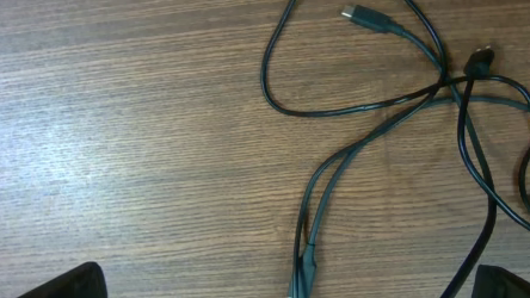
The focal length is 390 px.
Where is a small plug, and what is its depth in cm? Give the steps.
Location: (480, 60)
Opposite edges: (474, 78), (483, 48)
Apparent size = √((483 − 474)² + (78 − 48)²) = 31 px
Actual size ≈ 2.0 cm
Depth = focal length × actual size / apparent size = 390 × 2.0 / 31 = 25.2 cm
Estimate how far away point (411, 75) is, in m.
0.255
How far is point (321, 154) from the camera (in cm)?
25.5
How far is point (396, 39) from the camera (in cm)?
25.6
